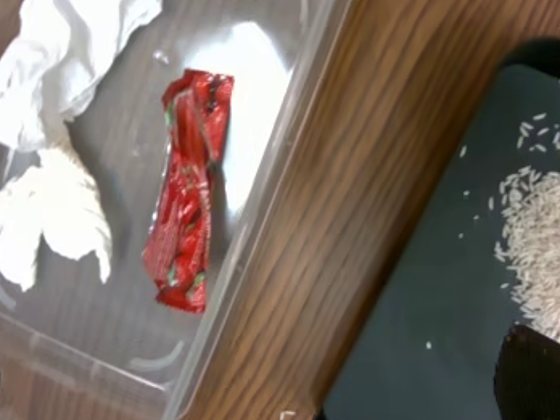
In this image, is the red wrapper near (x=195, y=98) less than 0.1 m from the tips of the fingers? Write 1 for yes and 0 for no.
0

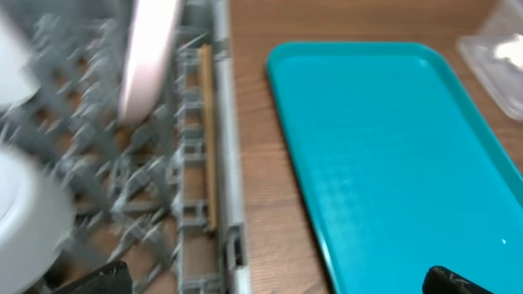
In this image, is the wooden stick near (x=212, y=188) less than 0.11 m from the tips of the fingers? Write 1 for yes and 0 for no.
0

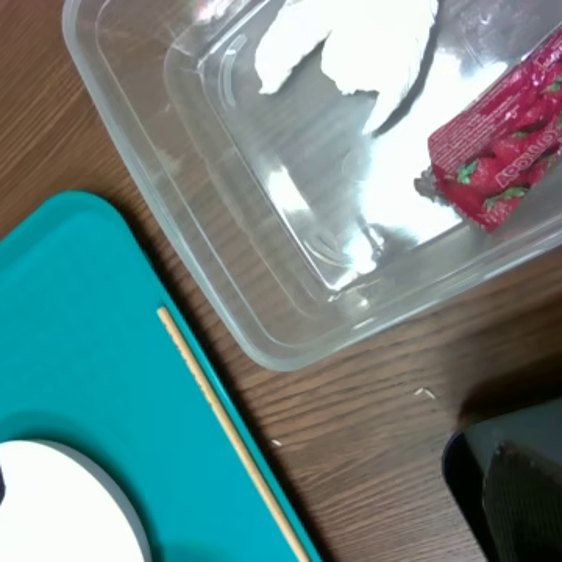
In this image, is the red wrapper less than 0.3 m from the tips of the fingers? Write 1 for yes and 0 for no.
1

